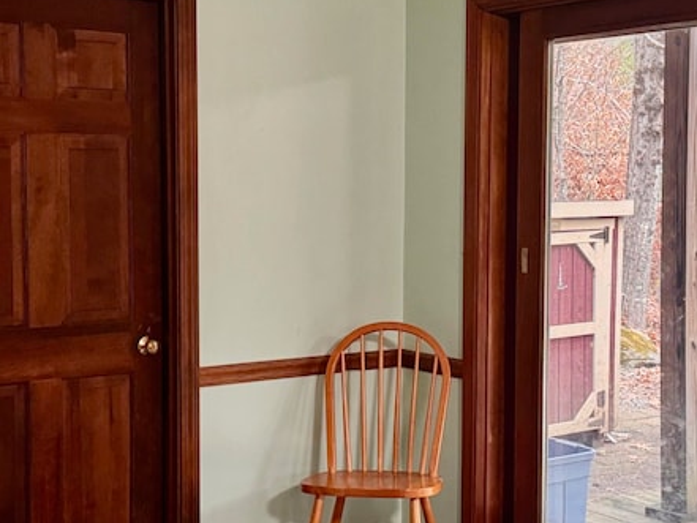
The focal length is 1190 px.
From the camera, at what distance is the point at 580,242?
3.71 metres

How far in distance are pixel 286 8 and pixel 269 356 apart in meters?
1.14

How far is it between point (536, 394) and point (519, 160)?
77 centimetres

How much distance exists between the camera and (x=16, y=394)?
3.57 m

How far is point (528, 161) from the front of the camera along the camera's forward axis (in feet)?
12.6

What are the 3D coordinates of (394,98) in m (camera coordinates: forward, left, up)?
(4.16, -0.16, 0.57)

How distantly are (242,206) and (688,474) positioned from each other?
161 centimetres

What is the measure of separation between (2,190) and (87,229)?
28 centimetres

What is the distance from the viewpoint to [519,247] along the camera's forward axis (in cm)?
389

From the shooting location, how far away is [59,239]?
361 centimetres

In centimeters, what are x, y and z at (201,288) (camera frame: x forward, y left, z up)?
(378, 46, -9)

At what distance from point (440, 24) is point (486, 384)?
1229 mm

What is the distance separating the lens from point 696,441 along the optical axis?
3349 mm

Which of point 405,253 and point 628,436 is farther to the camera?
point 405,253

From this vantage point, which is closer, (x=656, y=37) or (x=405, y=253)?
(x=656, y=37)

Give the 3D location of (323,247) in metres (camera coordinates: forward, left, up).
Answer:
(4.04, 0.09, 0.05)

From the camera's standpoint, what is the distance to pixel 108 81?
3660 millimetres

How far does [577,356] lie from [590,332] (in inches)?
3.7

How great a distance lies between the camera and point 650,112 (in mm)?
3492

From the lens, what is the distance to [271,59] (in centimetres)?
387
